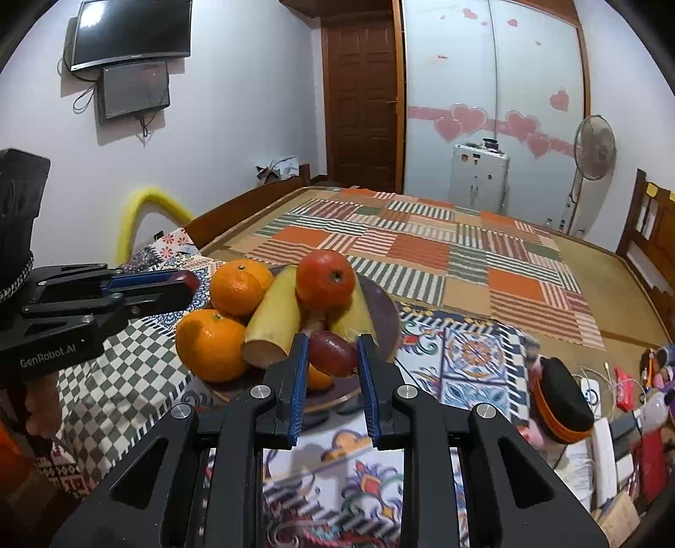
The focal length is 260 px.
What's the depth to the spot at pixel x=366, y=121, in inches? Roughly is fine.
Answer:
Approximately 89 inches.
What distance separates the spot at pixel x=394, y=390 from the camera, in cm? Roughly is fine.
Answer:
Approximately 8 centimetres.
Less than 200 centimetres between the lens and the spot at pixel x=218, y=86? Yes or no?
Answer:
yes
